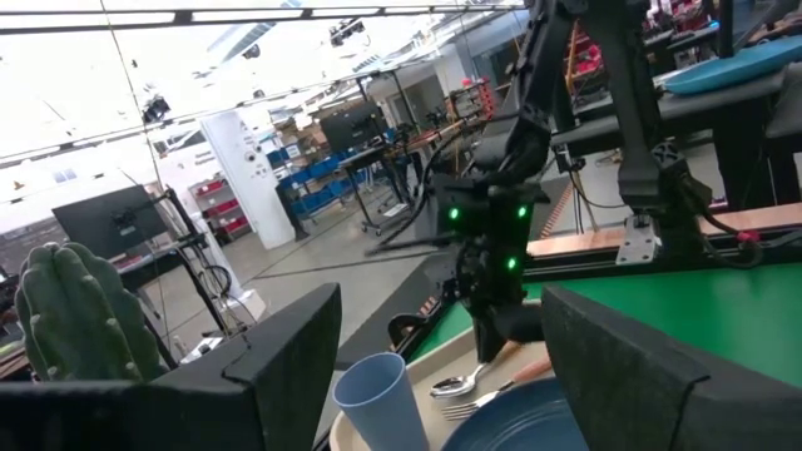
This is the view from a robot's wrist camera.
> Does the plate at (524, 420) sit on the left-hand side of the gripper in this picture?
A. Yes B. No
B. No
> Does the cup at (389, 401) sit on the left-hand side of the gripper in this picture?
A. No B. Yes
B. Yes
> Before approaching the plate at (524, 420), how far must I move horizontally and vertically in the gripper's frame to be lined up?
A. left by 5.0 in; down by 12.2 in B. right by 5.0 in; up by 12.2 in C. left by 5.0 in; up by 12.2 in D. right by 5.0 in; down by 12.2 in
D. right by 5.0 in; down by 12.2 in
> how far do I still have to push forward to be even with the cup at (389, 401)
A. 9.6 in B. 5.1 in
A. 9.6 in
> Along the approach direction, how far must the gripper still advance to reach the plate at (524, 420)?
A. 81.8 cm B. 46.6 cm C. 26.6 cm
C. 26.6 cm
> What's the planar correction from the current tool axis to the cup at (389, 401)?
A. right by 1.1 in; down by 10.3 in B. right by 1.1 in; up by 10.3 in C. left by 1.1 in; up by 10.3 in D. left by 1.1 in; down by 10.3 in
D. left by 1.1 in; down by 10.3 in
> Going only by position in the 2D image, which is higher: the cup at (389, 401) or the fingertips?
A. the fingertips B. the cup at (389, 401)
A. the fingertips
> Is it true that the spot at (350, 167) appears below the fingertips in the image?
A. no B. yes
A. no
